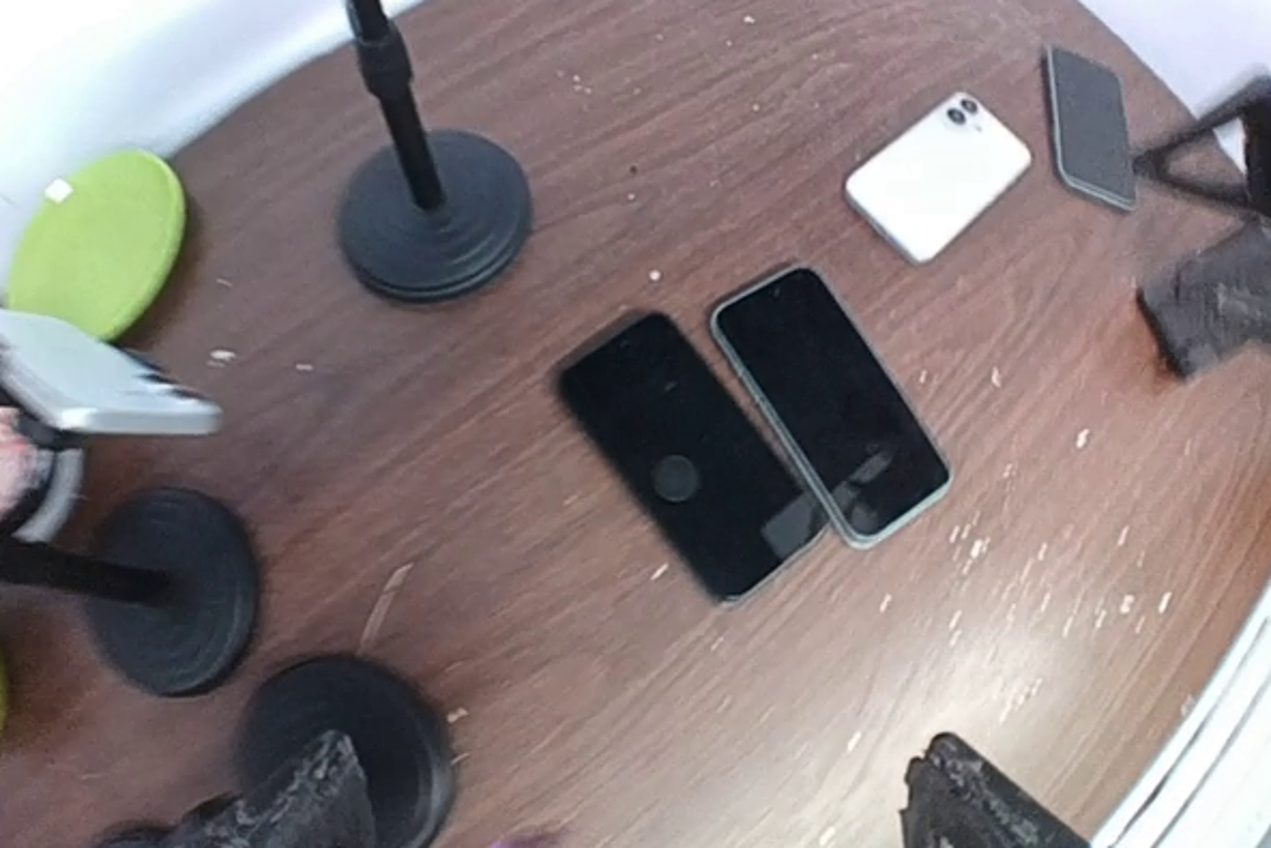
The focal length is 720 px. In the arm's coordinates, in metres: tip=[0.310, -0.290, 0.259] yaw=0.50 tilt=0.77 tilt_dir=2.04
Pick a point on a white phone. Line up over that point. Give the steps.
White phone: at (939, 177)
Where the gripper would land: (623, 697)
Gap right in the picture ≈ 0.199 m
Gap up in the picture ≈ 0.299 m
Picture right, in the arm's axes = (cos(yaw), sin(yaw)) = (cos(0.50), sin(0.50)) = (0.878, 0.479)
Picture up, in the arm's axes = (-sin(yaw), cos(yaw)) = (-0.479, 0.878)
Move = gap right * picture right + gap up * picture up = 0.199 * (0.878, 0.479) + 0.299 * (-0.479, 0.878) = (0.032, 0.358) m
Goal = tip + move = (0.310, -0.290) + (0.032, 0.358) = (0.342, 0.068) m
Distance to move = sqrt(0.032^2 + 0.358^2) = 0.359 m
Lined up to begin with (within 0.02 m)? 0.359 >= 0.02, so no
